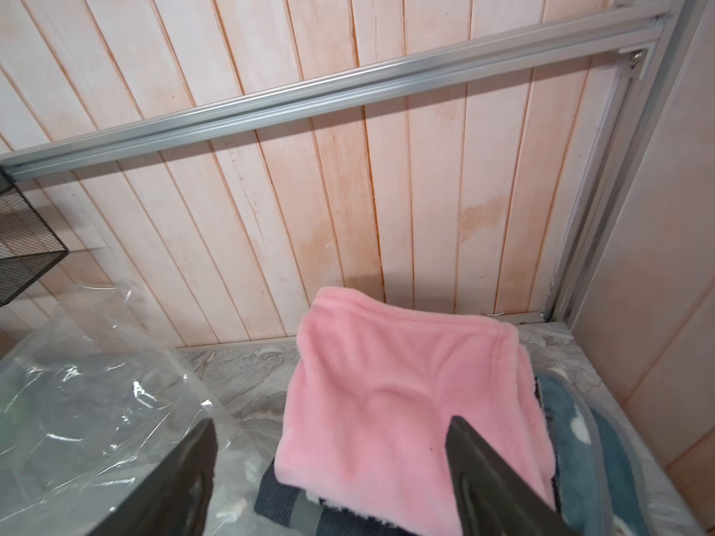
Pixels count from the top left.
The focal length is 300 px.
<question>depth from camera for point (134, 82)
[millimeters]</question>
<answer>Its depth is about 334 mm.</answer>
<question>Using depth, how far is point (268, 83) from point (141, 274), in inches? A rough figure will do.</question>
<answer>Estimated: 16 in.</answer>
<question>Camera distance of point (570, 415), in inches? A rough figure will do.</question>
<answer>Depth: 14 in.</answer>
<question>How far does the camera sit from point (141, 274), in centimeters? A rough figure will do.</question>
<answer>Close to 51 cm.</answer>
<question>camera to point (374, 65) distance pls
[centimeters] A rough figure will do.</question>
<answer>That's 31 cm.</answer>
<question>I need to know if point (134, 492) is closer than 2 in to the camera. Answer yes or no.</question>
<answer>No.</answer>
